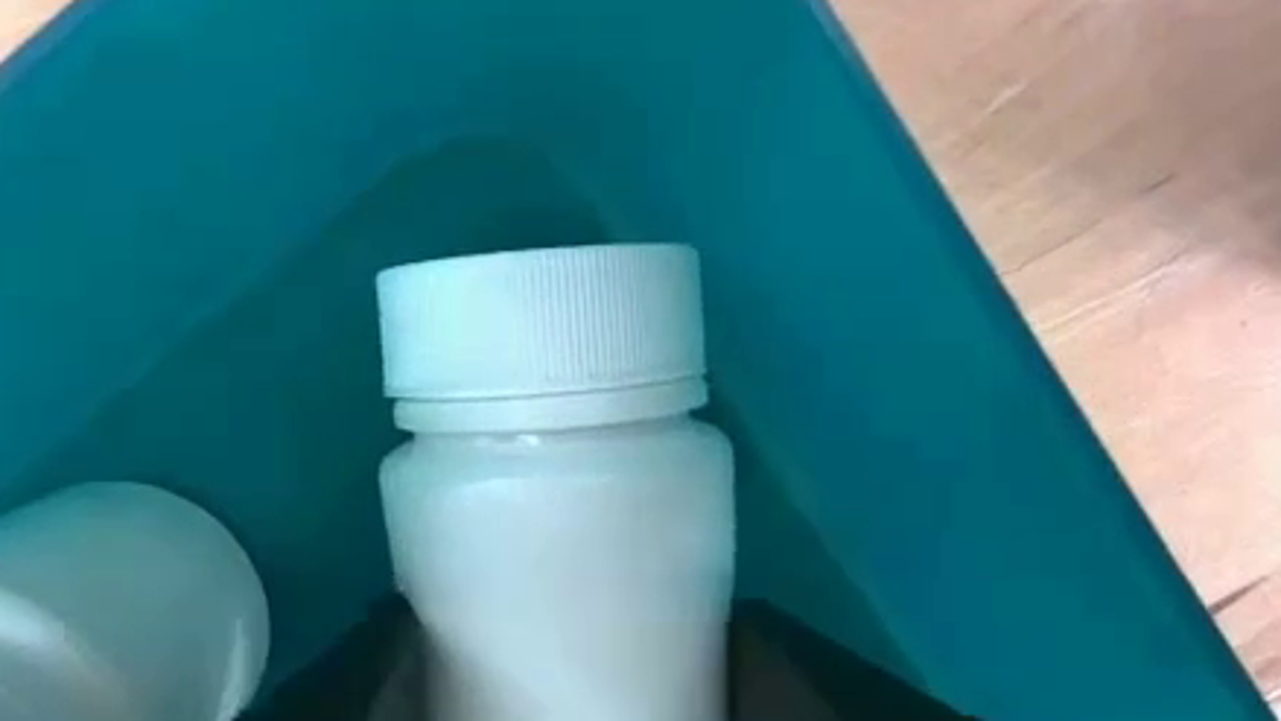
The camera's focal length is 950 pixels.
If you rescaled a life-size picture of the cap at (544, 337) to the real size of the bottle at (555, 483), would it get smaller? No
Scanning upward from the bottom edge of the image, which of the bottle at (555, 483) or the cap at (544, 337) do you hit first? The bottle
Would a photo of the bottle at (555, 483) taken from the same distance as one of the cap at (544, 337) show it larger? Yes
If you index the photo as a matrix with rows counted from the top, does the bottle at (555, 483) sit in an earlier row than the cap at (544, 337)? No
